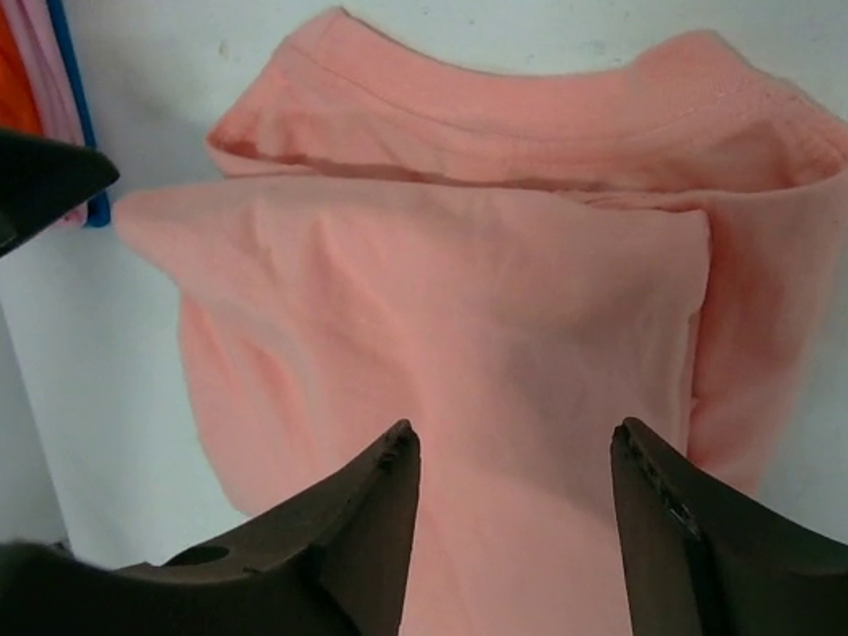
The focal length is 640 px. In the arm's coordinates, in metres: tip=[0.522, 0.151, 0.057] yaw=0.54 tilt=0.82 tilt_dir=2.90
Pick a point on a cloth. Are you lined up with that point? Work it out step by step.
Cloth: at (514, 265)
Going straight down, the gripper lands at: (594, 385)
Error right in the picture ≈ -0.025 m
Error up in the picture ≈ 0.032 m
Picture right, in the arm's axes = (cos(yaw), sin(yaw)) = (cos(0.54), sin(0.54)) = (0.858, 0.514)
Picture up, in the arm's axes = (-sin(yaw), cos(yaw)) = (-0.514, 0.858)
Move = error right × picture right + error up × picture up = -0.025 × (0.858, 0.514) + 0.032 × (-0.514, 0.858) = (-0.038, 0.015) m
Target = tip + move = (0.522, 0.151) + (-0.038, 0.015) = (0.484, 0.166) m
Length of the move = √((-0.038)² + 0.015²) = 0.041 m
Lined up (within 0.02 m)? 0.041 ≥ 0.02, so no
